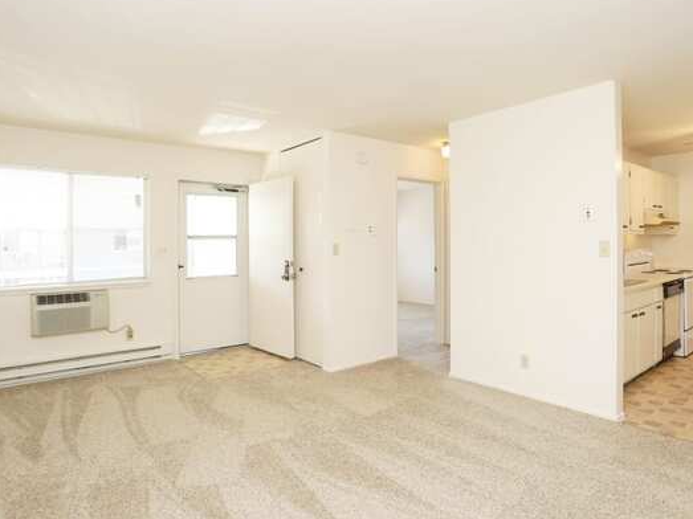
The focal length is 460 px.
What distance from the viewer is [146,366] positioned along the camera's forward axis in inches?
192

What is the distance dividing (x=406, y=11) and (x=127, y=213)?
3.89 metres

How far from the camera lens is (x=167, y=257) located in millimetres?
5150

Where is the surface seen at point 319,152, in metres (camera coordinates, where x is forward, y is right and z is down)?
(4.62, -0.26, -1.07)

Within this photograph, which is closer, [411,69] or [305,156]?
[411,69]

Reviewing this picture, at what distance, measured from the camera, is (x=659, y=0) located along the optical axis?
208 cm

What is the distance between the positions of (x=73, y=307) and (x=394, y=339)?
3.21 m

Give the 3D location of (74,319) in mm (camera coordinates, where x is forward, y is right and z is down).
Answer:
(4538, -2604, 578)

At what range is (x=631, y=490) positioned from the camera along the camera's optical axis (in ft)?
7.52

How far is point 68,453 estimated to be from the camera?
2.86 m

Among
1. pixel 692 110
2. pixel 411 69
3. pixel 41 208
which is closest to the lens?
pixel 411 69

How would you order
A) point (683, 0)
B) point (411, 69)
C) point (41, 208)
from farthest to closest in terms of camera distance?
point (41, 208) > point (411, 69) > point (683, 0)

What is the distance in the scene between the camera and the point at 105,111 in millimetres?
3858

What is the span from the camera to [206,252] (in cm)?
551

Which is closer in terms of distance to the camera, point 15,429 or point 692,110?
point 15,429

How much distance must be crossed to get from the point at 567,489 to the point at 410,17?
2.50 m

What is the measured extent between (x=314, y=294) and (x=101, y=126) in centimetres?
253

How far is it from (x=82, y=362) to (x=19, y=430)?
146cm

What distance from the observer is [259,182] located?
223 inches

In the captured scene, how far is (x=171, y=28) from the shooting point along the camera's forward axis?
2.39 m

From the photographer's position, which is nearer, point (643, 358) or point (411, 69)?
point (411, 69)

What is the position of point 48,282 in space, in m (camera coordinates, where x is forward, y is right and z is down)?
(4.56, -2.87, 0.22)

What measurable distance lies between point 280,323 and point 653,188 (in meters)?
4.41
